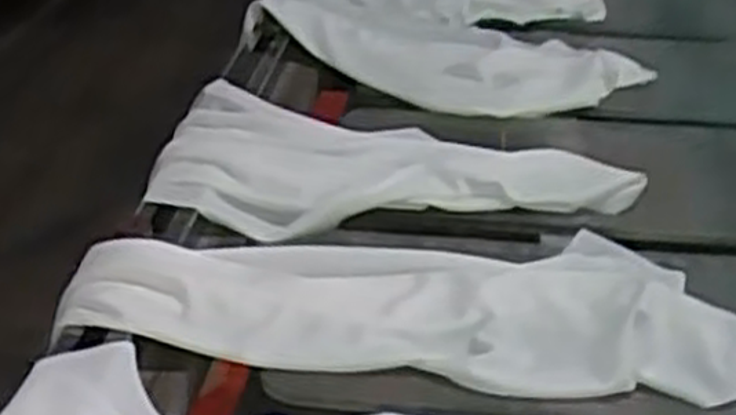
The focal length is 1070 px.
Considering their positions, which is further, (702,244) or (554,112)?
(554,112)

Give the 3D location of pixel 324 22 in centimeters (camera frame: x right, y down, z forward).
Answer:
(-4.9, -21.0, 121.7)

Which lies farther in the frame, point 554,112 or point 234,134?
point 554,112

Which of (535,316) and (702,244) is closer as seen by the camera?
(535,316)

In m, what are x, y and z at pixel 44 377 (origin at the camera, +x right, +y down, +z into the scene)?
(-0.195, 0.102, 0.653)

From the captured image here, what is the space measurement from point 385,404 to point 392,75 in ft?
1.722

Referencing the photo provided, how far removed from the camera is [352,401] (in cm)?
67.6

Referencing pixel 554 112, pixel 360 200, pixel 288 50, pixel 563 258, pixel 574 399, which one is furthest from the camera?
pixel 288 50

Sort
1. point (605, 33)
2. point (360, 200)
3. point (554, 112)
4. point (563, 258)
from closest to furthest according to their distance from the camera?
point (563, 258) → point (360, 200) → point (554, 112) → point (605, 33)

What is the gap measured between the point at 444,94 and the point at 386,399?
0.483 meters

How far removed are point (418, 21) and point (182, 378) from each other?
68.0cm

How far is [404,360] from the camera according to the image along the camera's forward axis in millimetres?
702

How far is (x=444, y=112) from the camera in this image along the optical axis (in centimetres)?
106.3

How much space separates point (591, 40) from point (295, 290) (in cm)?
70.2

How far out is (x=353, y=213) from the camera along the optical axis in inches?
34.00

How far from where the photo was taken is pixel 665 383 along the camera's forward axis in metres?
0.665

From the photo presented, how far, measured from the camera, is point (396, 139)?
967 mm

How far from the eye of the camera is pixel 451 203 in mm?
875

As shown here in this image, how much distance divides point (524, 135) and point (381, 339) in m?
0.399

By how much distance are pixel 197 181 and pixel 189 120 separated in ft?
0.276

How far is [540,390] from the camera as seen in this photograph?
0.676 meters

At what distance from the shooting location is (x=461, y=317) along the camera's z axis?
2.347 feet

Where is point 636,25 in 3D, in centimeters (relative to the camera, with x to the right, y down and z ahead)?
(33.1, -22.5, 131.1)
